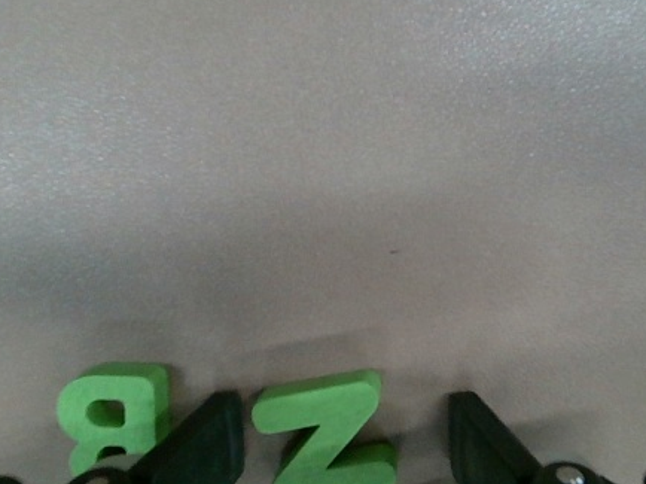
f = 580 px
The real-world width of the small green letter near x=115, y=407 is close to 0.026 metres.
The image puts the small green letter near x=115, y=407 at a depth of 0.146 metres.
